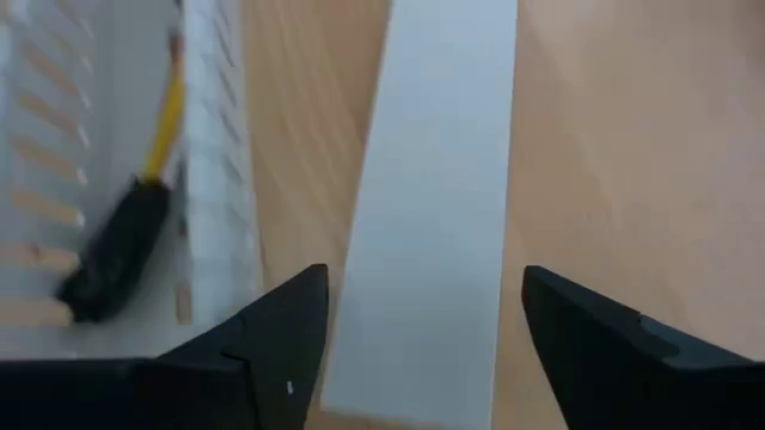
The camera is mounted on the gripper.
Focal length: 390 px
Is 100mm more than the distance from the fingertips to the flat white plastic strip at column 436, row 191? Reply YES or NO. YES.
